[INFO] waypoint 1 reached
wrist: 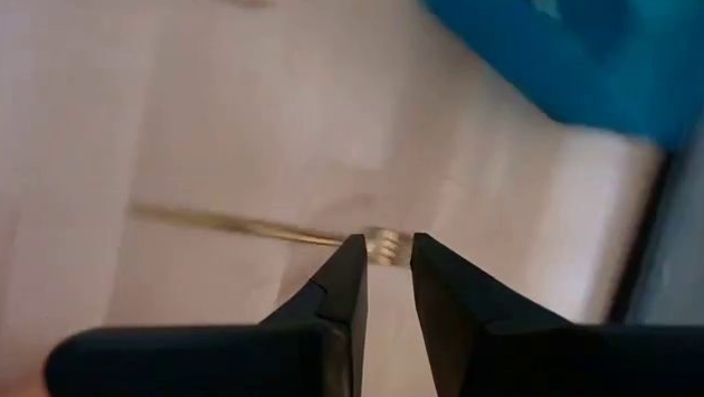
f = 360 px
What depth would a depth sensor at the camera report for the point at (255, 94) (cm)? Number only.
21
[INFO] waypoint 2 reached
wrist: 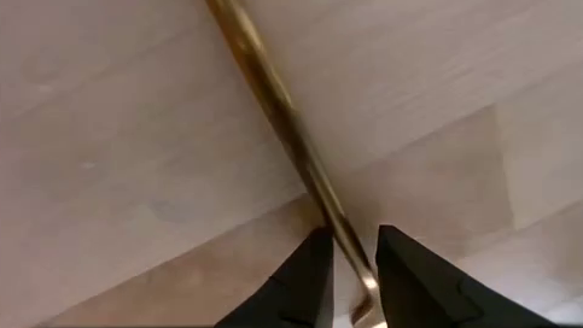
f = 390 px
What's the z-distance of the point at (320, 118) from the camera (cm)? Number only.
10
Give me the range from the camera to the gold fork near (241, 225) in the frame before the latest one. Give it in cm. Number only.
22
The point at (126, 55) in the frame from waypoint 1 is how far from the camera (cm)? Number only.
19
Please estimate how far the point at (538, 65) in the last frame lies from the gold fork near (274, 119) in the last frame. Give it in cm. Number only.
7
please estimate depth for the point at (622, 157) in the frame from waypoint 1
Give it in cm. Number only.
30
